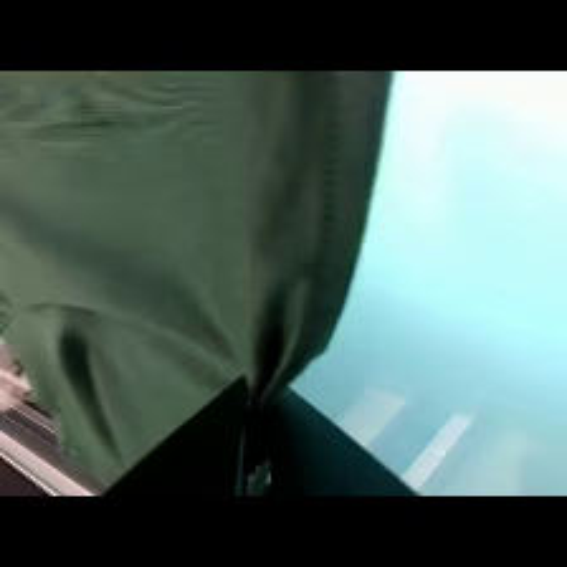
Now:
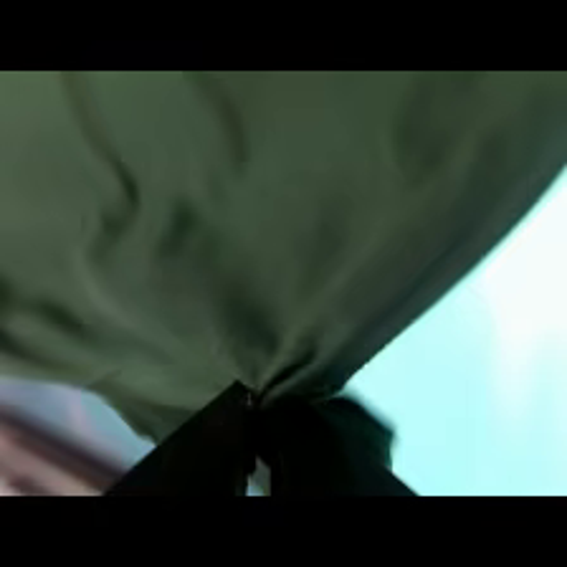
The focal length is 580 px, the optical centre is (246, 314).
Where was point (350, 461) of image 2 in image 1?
on the gripper
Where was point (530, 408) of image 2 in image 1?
[474, 249]
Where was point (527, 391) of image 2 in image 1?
[466, 218]
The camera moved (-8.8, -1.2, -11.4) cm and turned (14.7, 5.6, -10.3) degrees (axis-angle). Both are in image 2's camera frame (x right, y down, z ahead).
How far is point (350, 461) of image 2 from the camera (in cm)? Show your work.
Match in image 1: it moves with the camera, so can't triangulate
Depth ≈ 13.6 cm
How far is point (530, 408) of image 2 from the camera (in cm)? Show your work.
Match in image 1: (474, 249)
Lens distortion: small
Without the rotation = (474, 249) rotated by (-14.7, -5.6, 10.3) degrees = (408, 434)
Parallax in x = 408 - 530 = -122 px
Pixels from centre = 408 - 246 = 162 px
Depth = (focal length * move right - pixels from centre * move ahead) / parallax = (580 * (-8.8) - 162 * (-11.4)) / (-122) = (-5104 - (-1846.8)) / (-122) = -3257.2 / (-122) = 26.7 cm
